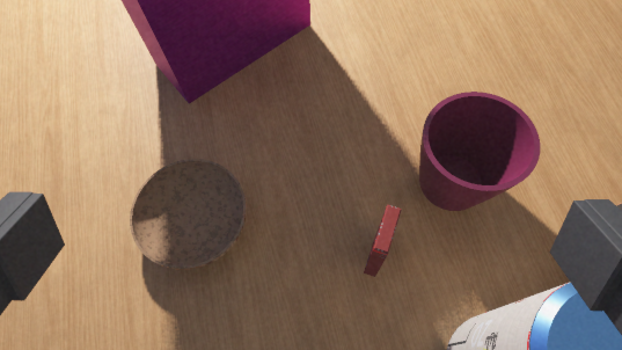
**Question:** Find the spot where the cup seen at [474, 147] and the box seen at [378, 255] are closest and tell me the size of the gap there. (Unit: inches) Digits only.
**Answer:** 1.3

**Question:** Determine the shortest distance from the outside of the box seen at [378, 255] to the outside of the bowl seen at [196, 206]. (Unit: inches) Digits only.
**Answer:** 3.4

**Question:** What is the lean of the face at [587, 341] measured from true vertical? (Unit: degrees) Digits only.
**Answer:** 90

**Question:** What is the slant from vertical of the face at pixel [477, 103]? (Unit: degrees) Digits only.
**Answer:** 8

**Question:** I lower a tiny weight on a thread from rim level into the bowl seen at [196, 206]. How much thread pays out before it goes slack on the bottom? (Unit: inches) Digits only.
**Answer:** 0.7

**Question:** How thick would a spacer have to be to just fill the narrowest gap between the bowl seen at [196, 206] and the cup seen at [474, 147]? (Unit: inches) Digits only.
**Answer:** 4.7

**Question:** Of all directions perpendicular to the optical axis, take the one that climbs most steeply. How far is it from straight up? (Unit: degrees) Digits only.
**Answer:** 64

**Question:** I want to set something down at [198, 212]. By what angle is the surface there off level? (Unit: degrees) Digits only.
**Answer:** 0

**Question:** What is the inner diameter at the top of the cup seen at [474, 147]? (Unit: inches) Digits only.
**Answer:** 2.4

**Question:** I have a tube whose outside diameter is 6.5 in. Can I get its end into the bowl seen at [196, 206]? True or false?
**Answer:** false

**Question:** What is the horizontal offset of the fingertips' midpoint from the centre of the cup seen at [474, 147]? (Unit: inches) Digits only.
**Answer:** 5.6

